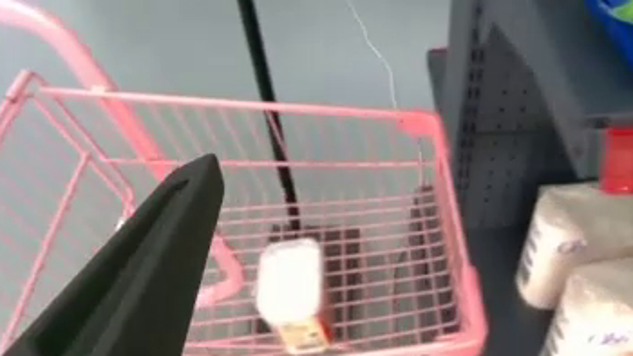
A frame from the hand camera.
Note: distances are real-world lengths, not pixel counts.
measured distance pixel (x=585, y=105) to pixel (x=335, y=51): 5.7 ft.
pixel (x=205, y=82) camera depth: 6.4 ft.
pixel (x=585, y=105) z-depth: 1.1 ft.
closest to lens, pixel (x=335, y=51) or pixel (x=28, y=154): Pixel (x=28, y=154).
